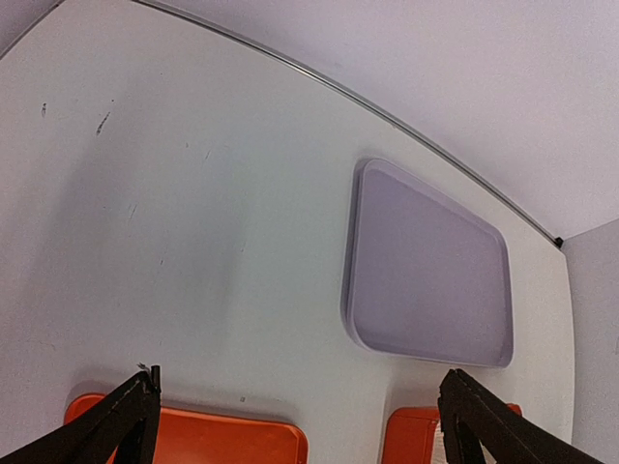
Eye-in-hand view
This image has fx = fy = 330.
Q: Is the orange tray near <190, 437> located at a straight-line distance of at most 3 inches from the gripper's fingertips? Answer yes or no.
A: No
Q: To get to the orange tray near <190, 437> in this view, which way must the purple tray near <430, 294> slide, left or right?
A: Left
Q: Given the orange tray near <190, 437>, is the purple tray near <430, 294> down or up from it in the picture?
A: Up
